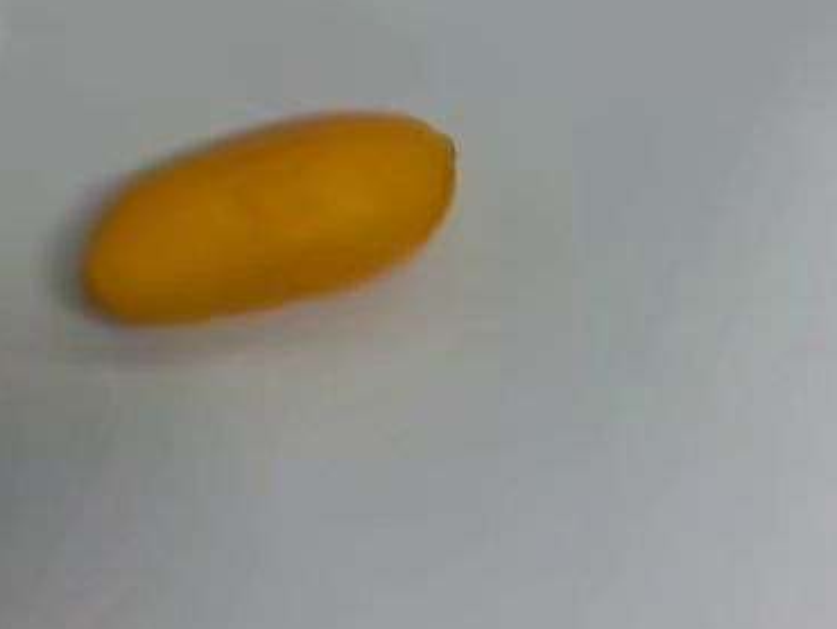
Input: I'm curious how wide the mango at 268,213 is.
Output: about 5.0cm
Input: Estimate depth: the mango at 268,213.
Output: about 37.3cm
Input: Please estimate the real-world length of the mango at 268,213, taking its longest visible dimension.
Output: about 11.1cm
